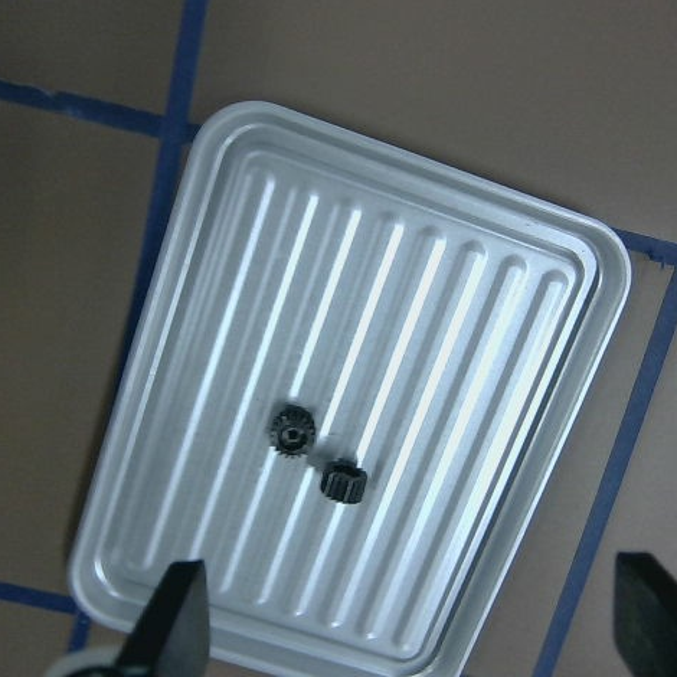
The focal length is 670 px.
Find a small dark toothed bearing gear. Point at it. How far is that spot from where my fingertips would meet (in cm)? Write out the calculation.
Where the fingertips would meet: pixel (408, 577), depth ~ 16.0 cm
Small dark toothed bearing gear: pixel (291, 425), depth ~ 30.2 cm
Ahead = object depth - fingertip depth = 30.2 - 16.0 = 14.2 cm
Right of the fingertips ~ -4.3 cm
Down from the fingertips ~ -1.5 cm
Distance = sqrt(ahead**2 + right**2 + down**2) = sqrt(14.2**2 + (-4.3)**2 + (-1.5)**2) = 14.9 cm
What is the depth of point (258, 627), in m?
0.334
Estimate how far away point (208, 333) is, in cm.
30.2
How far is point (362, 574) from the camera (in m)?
0.331
